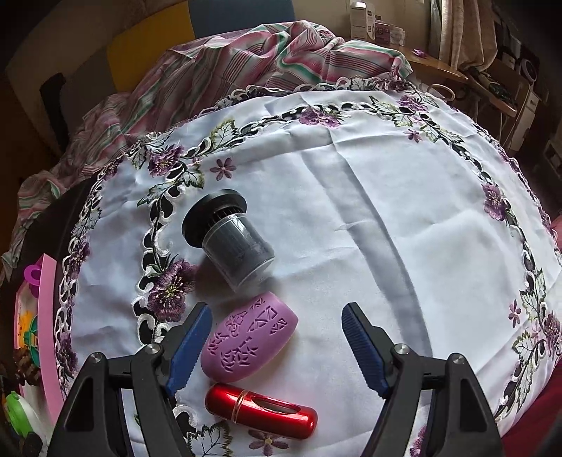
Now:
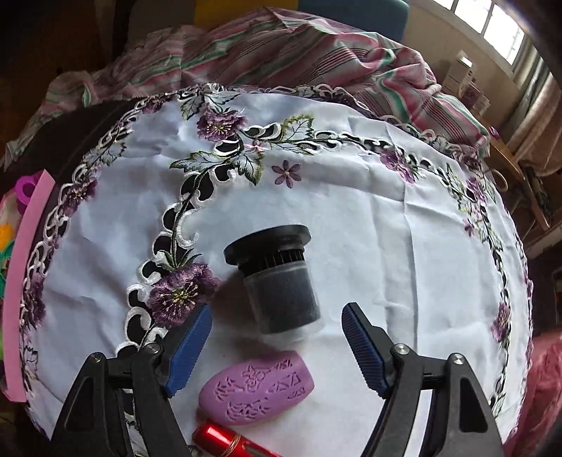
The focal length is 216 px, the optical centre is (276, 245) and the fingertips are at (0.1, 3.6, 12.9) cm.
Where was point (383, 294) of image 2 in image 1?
[341, 220]
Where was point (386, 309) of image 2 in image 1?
[349, 231]
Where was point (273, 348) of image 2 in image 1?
[248, 296]
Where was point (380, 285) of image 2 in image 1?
[334, 215]
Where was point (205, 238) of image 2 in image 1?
[178, 243]
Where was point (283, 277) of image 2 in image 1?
[224, 230]
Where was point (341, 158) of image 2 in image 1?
[262, 136]
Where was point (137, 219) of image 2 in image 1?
[125, 253]
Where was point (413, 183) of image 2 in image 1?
[339, 125]
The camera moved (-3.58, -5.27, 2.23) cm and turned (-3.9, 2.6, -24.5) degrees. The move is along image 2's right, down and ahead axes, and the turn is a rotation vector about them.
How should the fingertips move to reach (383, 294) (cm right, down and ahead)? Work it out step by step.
In image 1: (341, 220)
Lens distortion: too large to triangulate
Estimated depth ~ 16.3 cm
Right of the camera ~ 9.1 cm
Down from the camera ~ 4.2 cm
Offset = (right, down, depth) - fingertips = (9.1, 4.2, 16.3) - (0.1, 3.6, 12.9) = (9.0, 0.6, 3.4) cm
Between the fingers? no
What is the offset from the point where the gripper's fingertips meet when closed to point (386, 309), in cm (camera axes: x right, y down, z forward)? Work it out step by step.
In image 1: (349, 231)
Lens distortion: too large to triangulate
Estimated depth ~ 15.8 cm
Right of the camera ~ 9.2 cm
Down from the camera ~ 5.4 cm
Offset = (right, down, depth) - fingertips = (9.2, 5.4, 15.8) - (0.1, 3.6, 12.9) = (9.1, 1.8, 2.9) cm
Between the fingers? no
